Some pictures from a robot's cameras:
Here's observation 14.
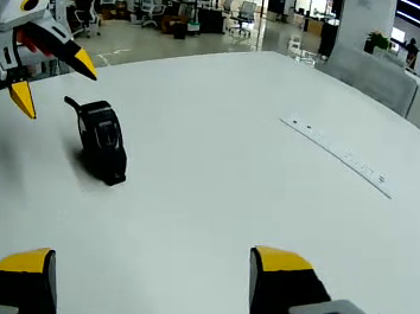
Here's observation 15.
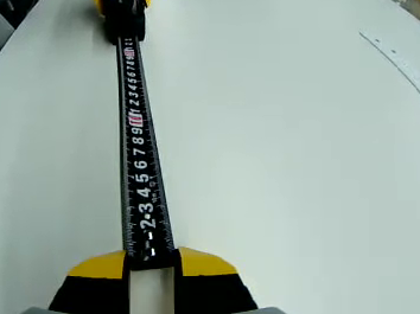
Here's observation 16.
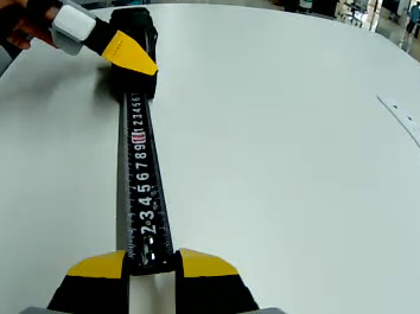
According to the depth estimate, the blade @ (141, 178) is 15 cm from the camera.
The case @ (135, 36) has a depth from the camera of 21 cm.
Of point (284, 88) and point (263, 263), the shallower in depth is point (263, 263).
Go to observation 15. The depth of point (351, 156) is 18 cm.
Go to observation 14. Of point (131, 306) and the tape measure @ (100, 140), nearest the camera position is point (131, 306).
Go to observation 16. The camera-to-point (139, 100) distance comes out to 22 cm.
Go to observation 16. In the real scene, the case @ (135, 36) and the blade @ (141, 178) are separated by 14 cm, point to point.
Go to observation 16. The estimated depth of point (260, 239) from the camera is 16 cm.
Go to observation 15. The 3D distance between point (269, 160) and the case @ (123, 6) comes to 22 cm.
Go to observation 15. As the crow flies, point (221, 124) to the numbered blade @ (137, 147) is 7 cm.
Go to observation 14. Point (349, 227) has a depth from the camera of 31 cm.
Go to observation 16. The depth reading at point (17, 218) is 13 cm.
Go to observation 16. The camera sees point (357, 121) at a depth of 28 cm.
